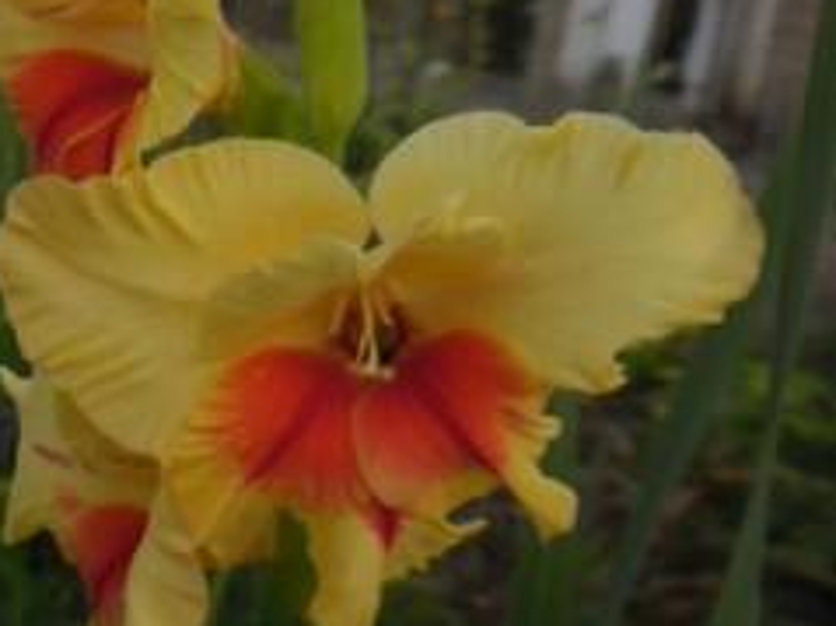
<question>what is distance of the point at 190,43 to the camera
Give it in centimeters. A rough figure will do.</question>
<answer>32 cm</answer>
<question>In this picture, how far from the camera is the yellow flower located at 369,323 (centimeters)? A rough figure will do.</question>
<answer>32 cm</answer>
<question>How far is it from the point at 669,309 over to the flower cluster located at 281,396 (centimeters)? A rough figure will do.</question>
<answer>5 cm</answer>
<question>Tell me the distance from the viewpoint to the point at 564,222. Give it in centimeters. A rough figure will do.</question>
<answer>31 cm</answer>
